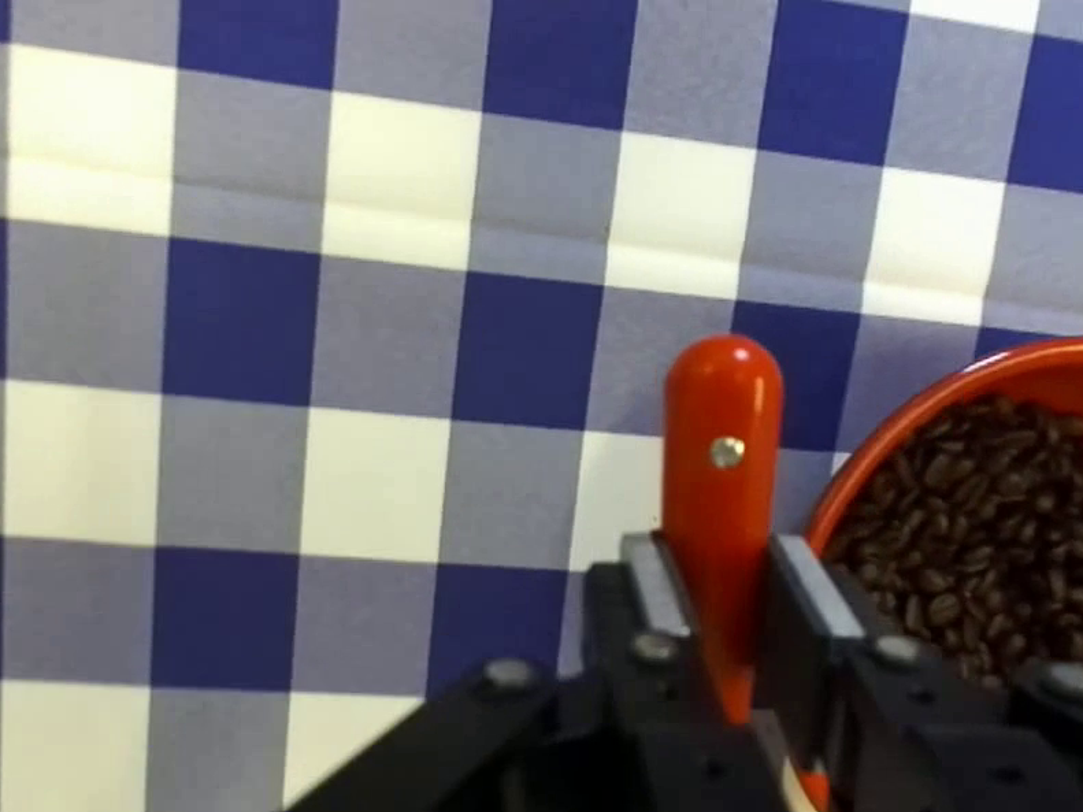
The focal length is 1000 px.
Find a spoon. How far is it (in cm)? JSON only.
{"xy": [720, 495], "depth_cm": 15.5}
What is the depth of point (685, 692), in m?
0.119
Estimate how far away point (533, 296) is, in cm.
29.3
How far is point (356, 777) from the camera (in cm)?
10.1
